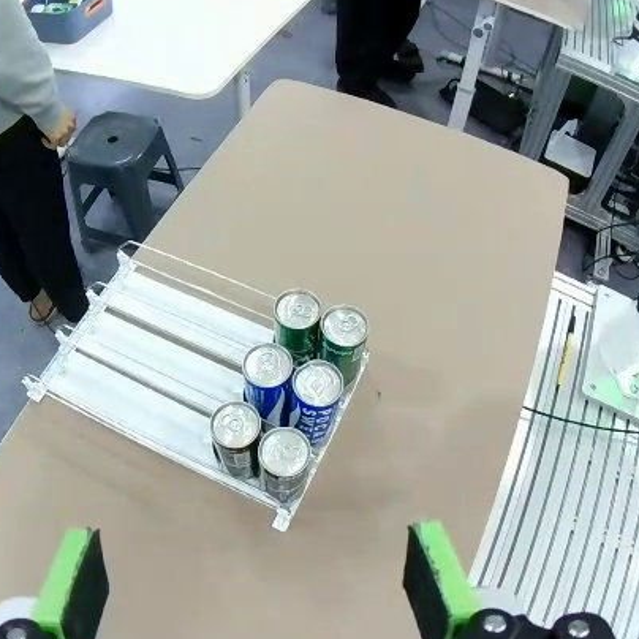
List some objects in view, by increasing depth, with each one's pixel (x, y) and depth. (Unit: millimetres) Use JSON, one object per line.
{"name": "blue soda can", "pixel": [317, 385], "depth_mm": 567}
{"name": "blue soda can", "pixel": [266, 369], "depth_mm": 577}
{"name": "green soda can", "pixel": [344, 329], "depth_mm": 596}
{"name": "green soda can", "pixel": [296, 312], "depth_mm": 609}
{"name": "white wire rack", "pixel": [158, 347], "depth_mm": 747}
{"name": "gray plastic stool", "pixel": [119, 154], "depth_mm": 1626}

